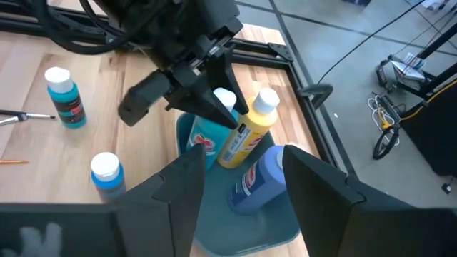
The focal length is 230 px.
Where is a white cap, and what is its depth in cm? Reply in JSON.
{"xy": [265, 103], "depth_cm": 27.9}
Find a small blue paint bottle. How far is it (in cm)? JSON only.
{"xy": [62, 88], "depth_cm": 29.3}
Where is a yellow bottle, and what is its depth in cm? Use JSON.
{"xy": [255, 122], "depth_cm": 29.1}
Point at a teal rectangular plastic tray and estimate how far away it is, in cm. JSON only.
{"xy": [232, 235], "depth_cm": 33.7}
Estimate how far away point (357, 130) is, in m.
1.929
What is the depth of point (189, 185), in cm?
7.7
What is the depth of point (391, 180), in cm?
171.0
